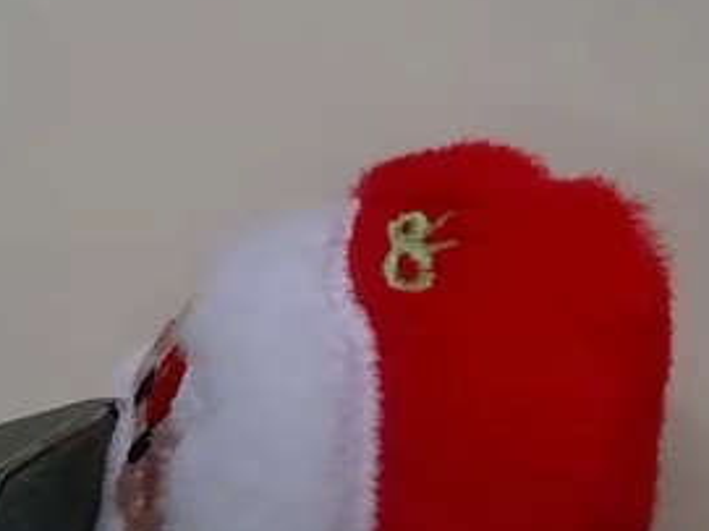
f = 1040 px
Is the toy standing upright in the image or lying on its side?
It appears on its side in the image, with its face toward the left and its red part toward the right.
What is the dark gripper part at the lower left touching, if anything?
Its tip appears to be touching or right up against the face end of a red-and-white Santa plush.
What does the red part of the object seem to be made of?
Soft, fuzzy fabric
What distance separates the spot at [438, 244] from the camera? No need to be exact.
92 mm.
